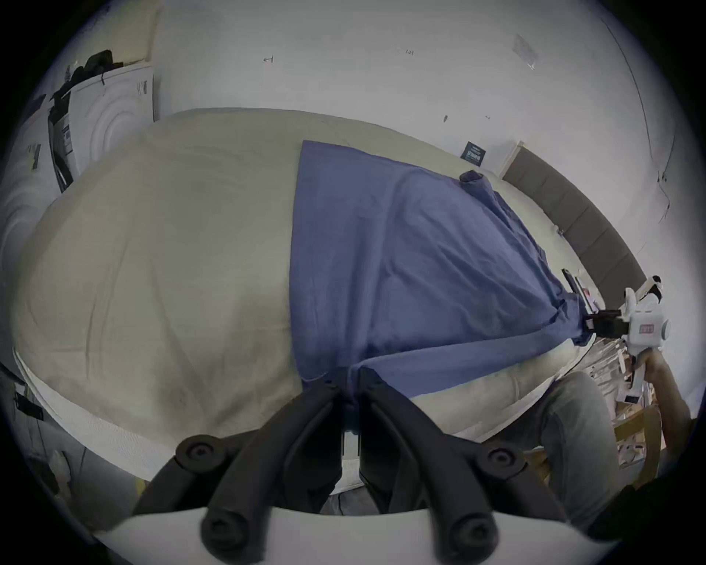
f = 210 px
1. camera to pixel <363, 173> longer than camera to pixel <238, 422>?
yep
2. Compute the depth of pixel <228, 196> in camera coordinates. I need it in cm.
About 22.6cm from the camera.
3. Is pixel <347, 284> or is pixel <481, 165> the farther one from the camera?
Pixel <481, 165> is the more distant one.
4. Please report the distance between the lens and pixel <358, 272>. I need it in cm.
19.7cm from the camera.
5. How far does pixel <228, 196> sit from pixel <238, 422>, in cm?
Estimated: 25.4cm.
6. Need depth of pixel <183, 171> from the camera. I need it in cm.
Pixel <183, 171> sits about 24.1cm away.
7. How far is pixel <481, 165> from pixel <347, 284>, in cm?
~153.7cm
